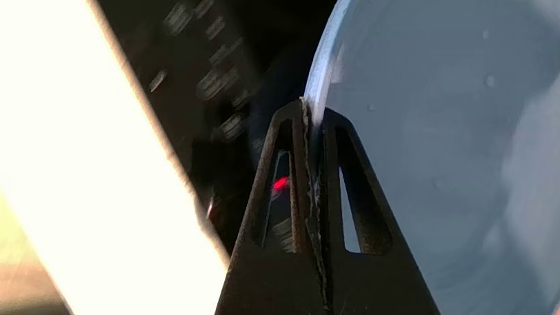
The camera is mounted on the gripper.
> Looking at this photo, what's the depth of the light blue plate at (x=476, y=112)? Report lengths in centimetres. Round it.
20 cm
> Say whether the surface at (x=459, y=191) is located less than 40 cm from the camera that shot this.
yes
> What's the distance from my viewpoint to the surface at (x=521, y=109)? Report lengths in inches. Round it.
8 in
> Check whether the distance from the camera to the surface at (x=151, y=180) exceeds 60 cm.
no
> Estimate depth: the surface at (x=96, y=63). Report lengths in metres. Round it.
0.28 m
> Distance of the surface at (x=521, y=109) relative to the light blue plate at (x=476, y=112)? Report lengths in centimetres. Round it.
3 cm
